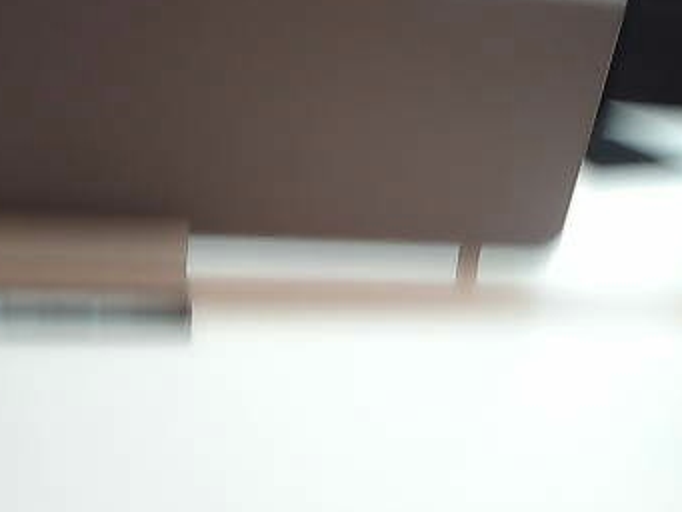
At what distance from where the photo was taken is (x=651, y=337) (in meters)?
0.948

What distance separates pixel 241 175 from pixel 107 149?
0.417 feet

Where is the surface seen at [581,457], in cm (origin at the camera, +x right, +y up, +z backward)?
(19.5, -16.4, -73.5)

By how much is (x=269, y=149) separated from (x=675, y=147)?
101.4 cm

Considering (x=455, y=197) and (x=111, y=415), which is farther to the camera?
(x=455, y=197)

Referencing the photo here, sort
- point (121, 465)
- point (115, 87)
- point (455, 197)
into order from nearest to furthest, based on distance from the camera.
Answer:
point (121, 465)
point (115, 87)
point (455, 197)

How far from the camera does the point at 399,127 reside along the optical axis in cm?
89.8

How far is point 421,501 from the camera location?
65.9 cm

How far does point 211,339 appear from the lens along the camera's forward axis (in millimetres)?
824

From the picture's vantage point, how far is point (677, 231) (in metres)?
1.245

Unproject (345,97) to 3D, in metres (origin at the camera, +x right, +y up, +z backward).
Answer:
(0.004, 0.153, -0.870)

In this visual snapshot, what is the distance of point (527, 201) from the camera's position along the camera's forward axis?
3.199ft

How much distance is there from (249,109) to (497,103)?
25.0 centimetres

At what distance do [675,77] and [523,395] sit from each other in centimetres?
194.5

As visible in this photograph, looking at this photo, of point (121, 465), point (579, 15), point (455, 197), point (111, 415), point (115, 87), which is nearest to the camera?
point (121, 465)

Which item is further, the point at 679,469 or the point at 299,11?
the point at 299,11

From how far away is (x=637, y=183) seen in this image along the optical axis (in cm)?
141.6

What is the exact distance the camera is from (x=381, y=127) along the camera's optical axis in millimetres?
894

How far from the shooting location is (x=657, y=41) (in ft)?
8.151

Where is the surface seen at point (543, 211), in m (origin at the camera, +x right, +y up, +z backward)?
(0.221, 0.049, -0.986)

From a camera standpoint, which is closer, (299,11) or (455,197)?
(299,11)

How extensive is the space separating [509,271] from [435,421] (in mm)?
338

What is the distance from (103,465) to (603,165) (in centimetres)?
105.3
